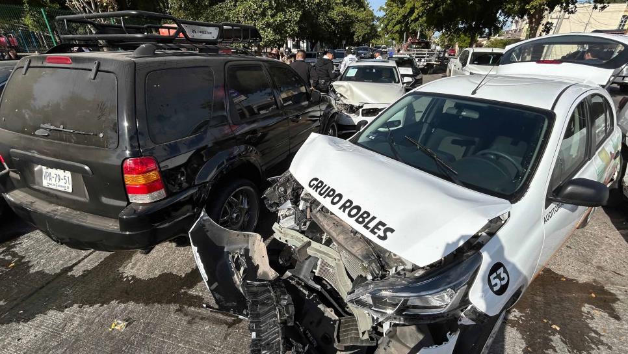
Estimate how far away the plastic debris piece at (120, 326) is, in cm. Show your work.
Opposite edges: (111, 324), (127, 326)
Physical size: about 12.9 cm
Apparent size = sqrt((127 - 111)^2 + (326 - 324)^2) = 16 px
Focal length: about 300 px
Depth = focal length * physical size / apparent size = 300 * 12.9 / 16 = 241.9 cm
